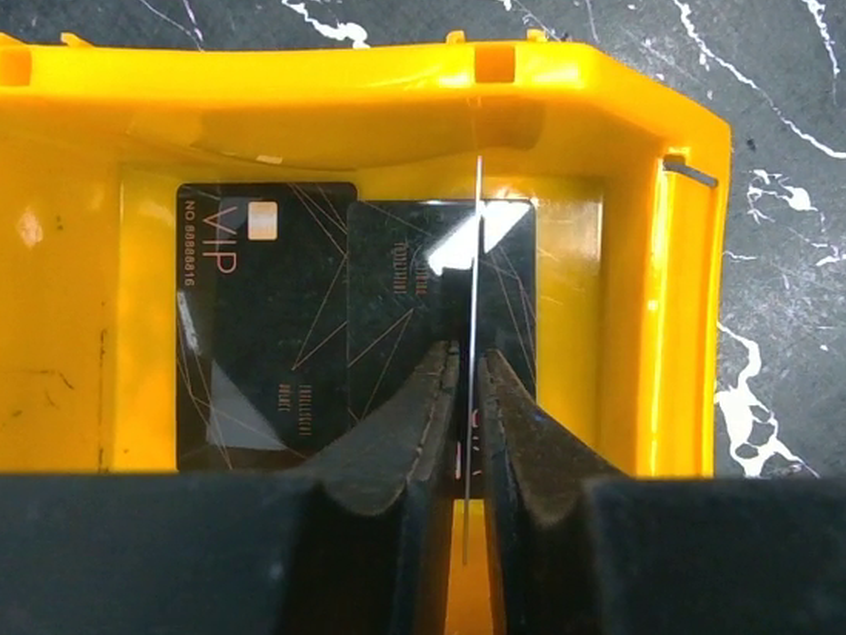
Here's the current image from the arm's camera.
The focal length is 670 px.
How far in front of the tool tip does the dark VIP card near (259, 230) sit along the gripper's axis, ignoring sideways offset?
=> Around 52 mm
hand lined up w/ the yellow tray near (23, 148) to within 50 mm? Reply YES or NO.
=> NO
Which way is the dark VIP card near (259, 230), left or right of the gripper jaws?
=> Left
What's the approach-axis offset to the yellow tray near (23, 148) from the fingertips?
=> Around 38 mm
